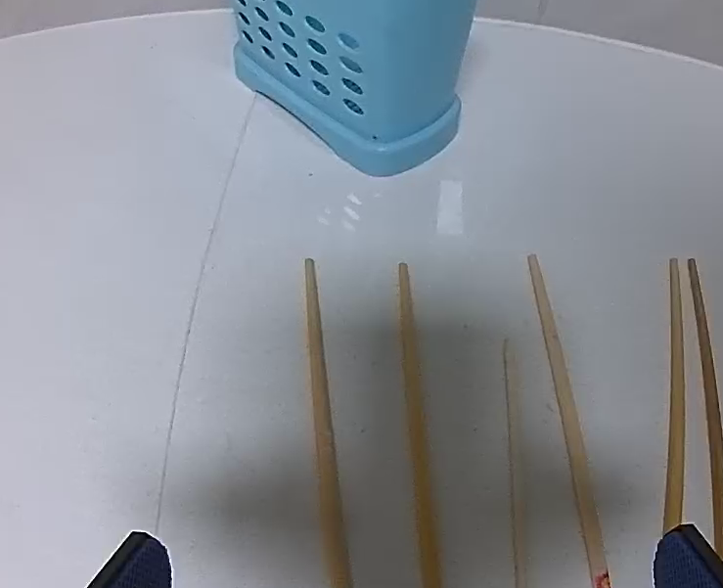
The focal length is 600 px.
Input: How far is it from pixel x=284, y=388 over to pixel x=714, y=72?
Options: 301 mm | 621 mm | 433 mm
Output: 433 mm
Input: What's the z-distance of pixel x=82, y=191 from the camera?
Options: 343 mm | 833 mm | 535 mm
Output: 343 mm
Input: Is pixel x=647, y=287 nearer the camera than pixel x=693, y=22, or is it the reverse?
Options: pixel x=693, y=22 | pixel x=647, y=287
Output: pixel x=647, y=287
